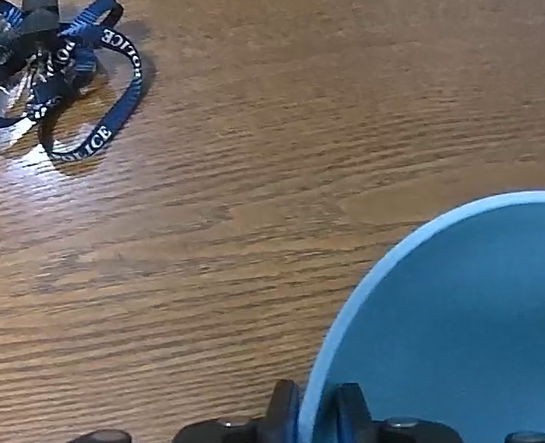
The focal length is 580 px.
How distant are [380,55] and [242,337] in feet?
0.53

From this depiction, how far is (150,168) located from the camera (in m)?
0.26

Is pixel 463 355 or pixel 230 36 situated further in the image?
pixel 230 36

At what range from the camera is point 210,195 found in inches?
9.89

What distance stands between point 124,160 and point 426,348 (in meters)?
0.16

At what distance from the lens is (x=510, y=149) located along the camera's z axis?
26.3 centimetres

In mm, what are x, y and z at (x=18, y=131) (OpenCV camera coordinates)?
(-125, -45, 264)

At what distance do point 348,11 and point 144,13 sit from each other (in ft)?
0.37

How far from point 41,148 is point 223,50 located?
10.3cm

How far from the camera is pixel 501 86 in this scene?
280 mm

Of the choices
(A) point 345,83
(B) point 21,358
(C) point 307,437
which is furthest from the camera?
(A) point 345,83

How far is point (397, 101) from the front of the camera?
27.4cm

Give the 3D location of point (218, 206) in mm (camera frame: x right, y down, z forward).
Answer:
(-23, -6, 249)

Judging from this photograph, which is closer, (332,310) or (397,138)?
(332,310)

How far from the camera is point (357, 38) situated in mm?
293

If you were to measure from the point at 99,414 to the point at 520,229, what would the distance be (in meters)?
0.17

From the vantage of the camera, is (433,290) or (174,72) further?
(174,72)

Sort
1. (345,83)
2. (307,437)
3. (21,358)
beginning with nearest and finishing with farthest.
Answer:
(307,437) → (21,358) → (345,83)

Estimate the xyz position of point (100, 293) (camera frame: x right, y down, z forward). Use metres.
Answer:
(-0.071, 0.029, 0.232)

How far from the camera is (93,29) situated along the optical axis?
25.4 cm

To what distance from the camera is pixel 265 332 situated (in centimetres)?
22.4

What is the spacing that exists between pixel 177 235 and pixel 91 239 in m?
0.04

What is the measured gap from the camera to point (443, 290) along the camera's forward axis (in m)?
0.17
